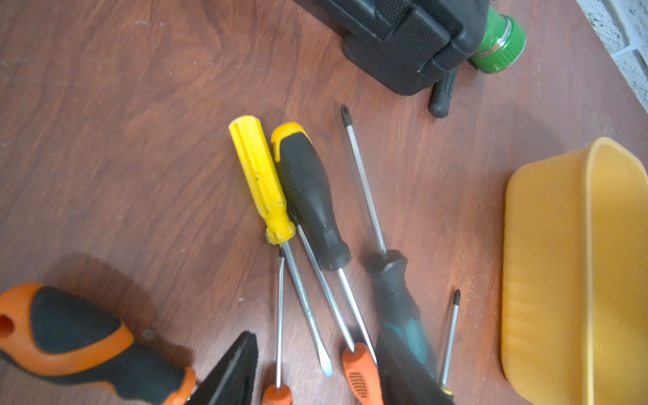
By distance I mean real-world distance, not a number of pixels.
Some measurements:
Going straight from pixel (174, 234) to pixel (268, 345) covers 3.2 inches.
From the viewpoint of this photo, pixel (238, 36) is 5.6 inches away.
Pixel (520, 370) is more remote from the camera than pixel (198, 278) by 3.2 inches.
The camera is separated from pixel (268, 345) by 5.5 inches.
Relative to the camera, pixel (174, 234) sits at a depth of 4.8 inches.
The 3D distance between pixel (114, 229) and pixel (520, 370) comes to 12.9 inches.
